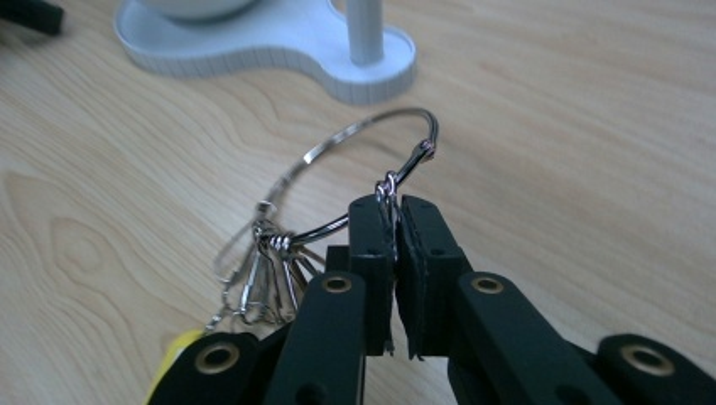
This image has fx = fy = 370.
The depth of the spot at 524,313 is 63 mm.
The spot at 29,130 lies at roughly 231 mm from the camera.
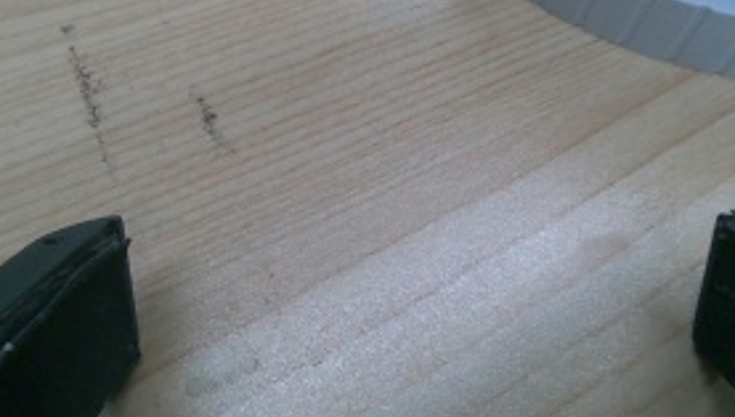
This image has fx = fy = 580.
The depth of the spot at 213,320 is 104 mm.
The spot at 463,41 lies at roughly 136 mm from the camera.
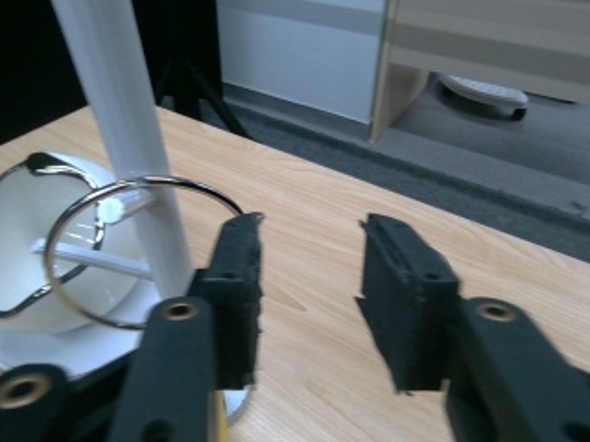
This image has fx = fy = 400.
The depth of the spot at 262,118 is 1863 mm.
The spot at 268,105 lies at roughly 1859 mm from the camera.
